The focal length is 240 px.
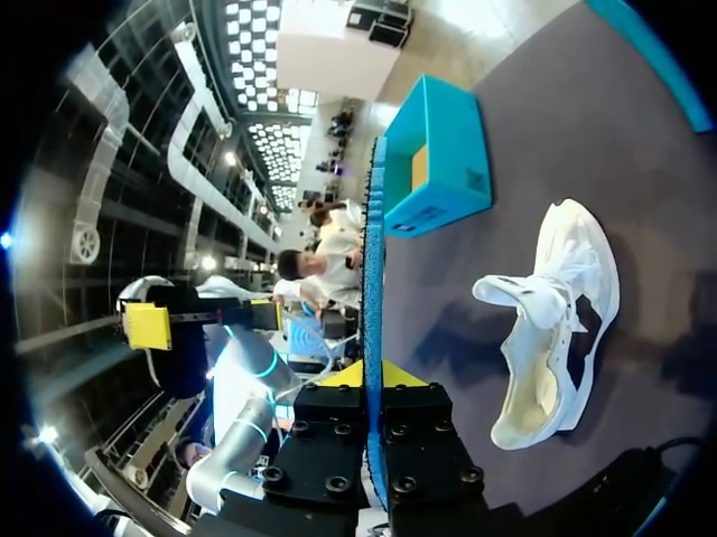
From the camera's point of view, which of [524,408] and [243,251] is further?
[243,251]

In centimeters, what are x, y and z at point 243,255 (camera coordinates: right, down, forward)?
(-433.3, -64.3, 696.0)

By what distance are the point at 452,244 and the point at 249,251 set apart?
789.2 cm

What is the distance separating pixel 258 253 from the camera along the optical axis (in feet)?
23.614

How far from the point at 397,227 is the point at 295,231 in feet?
22.977

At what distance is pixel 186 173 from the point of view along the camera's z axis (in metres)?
3.977

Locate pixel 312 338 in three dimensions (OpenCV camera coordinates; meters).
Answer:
(-0.825, 0.841, 2.970)

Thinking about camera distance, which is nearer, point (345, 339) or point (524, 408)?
point (524, 408)

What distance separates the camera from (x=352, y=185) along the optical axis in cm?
568.1

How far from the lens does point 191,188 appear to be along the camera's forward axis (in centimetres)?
433.6

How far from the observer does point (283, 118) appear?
5809 millimetres

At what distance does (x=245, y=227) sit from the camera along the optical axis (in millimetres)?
6894

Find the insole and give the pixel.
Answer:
(372, 257)

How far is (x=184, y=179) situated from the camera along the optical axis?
12.935 ft

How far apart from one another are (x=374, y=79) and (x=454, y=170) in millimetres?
5719

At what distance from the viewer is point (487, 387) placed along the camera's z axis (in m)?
0.348

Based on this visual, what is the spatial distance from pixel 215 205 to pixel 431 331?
289.95 inches

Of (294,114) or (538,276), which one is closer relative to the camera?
(538,276)
